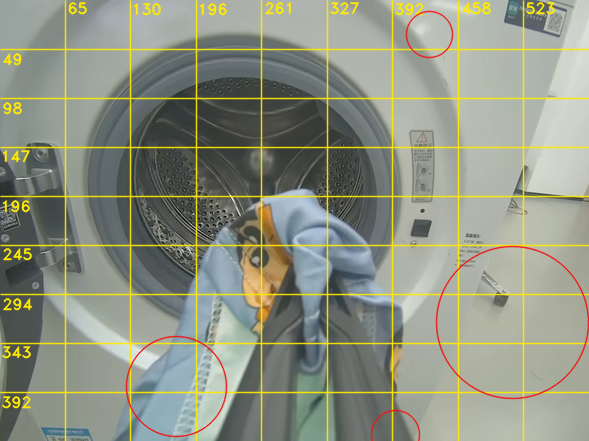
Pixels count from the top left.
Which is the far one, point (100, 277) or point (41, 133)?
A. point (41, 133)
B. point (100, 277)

B

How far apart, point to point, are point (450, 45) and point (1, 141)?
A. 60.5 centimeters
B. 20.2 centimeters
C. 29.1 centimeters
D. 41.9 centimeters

D

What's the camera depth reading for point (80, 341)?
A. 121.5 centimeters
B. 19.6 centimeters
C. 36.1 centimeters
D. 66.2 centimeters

C

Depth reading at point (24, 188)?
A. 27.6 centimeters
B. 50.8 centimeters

A

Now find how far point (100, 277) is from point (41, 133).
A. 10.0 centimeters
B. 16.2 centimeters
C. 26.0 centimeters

B

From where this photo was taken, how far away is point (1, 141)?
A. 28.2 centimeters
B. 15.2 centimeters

A

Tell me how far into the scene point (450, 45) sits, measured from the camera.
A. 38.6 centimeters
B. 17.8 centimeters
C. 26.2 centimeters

C

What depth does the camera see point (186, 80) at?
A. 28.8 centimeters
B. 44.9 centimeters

A

